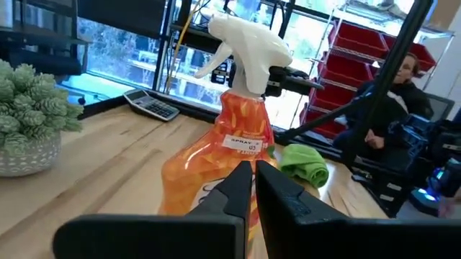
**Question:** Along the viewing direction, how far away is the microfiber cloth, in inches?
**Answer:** 21.3

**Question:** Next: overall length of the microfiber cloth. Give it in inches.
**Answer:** 4.6

